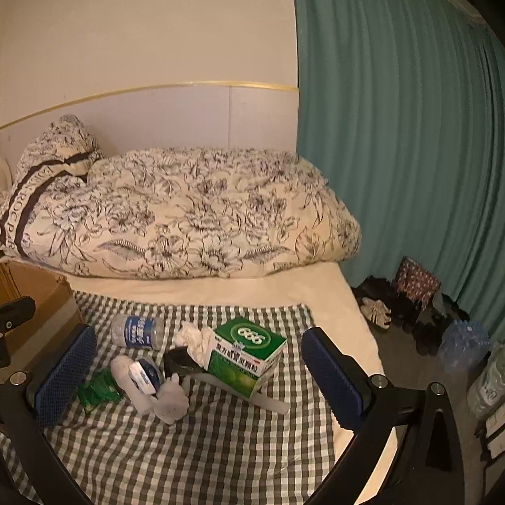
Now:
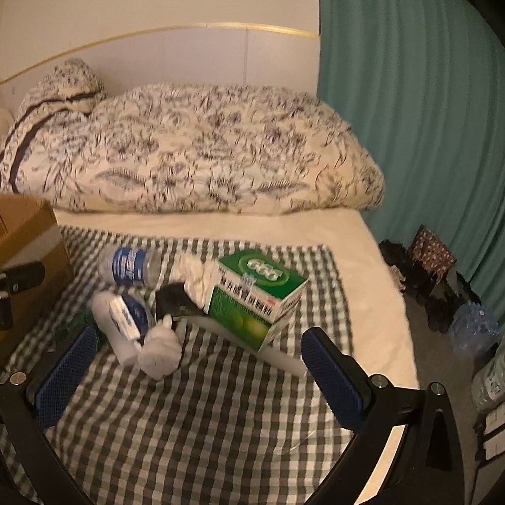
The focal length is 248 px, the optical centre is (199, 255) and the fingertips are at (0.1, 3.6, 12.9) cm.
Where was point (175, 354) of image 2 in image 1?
[183, 403]
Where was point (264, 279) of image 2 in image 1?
[251, 343]
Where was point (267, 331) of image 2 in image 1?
[255, 382]
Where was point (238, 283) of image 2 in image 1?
[231, 349]
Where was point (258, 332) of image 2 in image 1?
[248, 383]
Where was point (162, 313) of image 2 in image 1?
[170, 372]
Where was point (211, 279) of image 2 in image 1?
[208, 344]
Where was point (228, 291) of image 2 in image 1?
[223, 354]
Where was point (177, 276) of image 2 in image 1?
[181, 342]
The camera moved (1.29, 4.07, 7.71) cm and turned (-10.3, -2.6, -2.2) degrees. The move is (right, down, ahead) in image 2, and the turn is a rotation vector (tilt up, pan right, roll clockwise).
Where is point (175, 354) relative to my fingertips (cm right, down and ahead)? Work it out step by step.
Same point in image 1: (183, 403)
Lens distortion: too large to triangulate
Depth by eye ~ 25.8 cm
Right of the camera ~ -2.7 cm
Down from the camera ~ 10.9 cm
From the fingertips = (right, down, depth) - fingertips = (-2.7, 10.9, 25.8) - (0.1, 3.6, 12.9) = (-2.8, 7.3, 12.9) cm
Would the fingertips close on that exact spot? no
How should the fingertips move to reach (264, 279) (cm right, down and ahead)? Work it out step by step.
Same point in image 1: (251, 343)
Lens distortion: too large to triangulate
Depth by eye ~ 25.8 cm
Right of the camera = (x - centre x) * depth / focal length = (264 - 199) * 25.8 / 248 = 6.8 cm
Down from the camera = (y - centre y) * depth / focal length = (279 - 255) * 25.8 / 248 = 2.5 cm
From the fingertips = (right, down, depth) - fingertips = (6.8, 2.5, 25.8) - (0.1, 3.6, 12.9) = (6.7, -1.1, 12.9) cm
Would the fingertips close on that exact spot? no
